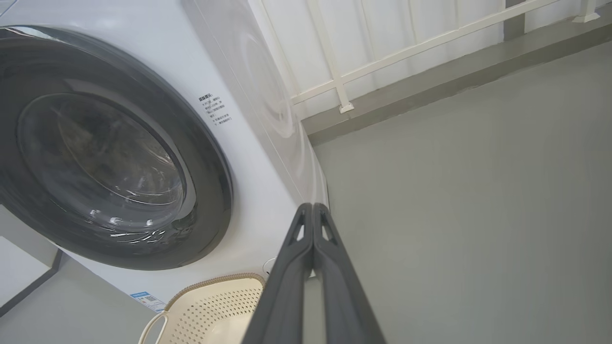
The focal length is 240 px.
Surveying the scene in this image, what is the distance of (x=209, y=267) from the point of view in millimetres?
584

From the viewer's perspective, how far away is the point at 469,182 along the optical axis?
67.3 cm

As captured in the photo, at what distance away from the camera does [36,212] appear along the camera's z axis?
18.45 inches

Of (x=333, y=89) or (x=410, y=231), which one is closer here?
(x=410, y=231)

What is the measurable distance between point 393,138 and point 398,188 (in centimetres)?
33.8

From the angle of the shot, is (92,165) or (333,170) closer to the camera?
(92,165)

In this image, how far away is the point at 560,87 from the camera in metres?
0.83

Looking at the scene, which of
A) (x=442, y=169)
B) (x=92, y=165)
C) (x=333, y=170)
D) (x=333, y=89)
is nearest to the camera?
(x=92, y=165)

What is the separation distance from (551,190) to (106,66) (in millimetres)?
914

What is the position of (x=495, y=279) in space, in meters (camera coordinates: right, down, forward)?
(0.386, 0.180, 0.456)

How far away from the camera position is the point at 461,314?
436 mm

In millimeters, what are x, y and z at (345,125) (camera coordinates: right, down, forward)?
(216, -329, 1196)

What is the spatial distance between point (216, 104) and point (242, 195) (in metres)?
0.17

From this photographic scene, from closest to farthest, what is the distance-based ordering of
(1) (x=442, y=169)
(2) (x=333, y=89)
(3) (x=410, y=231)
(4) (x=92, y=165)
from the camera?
(4) (x=92, y=165), (3) (x=410, y=231), (1) (x=442, y=169), (2) (x=333, y=89)

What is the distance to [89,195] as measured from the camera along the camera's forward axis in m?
0.51

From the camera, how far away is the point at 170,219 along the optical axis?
49.6 cm

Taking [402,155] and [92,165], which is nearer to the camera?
[92,165]

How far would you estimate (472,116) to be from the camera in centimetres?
91.0

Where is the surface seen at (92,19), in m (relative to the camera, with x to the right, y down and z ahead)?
(-0.271, -0.220, 0.288)

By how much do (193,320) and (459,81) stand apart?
4.541ft

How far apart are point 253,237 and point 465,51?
4.745 ft

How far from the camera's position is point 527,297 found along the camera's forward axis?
410 millimetres

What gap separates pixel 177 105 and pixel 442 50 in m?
1.40
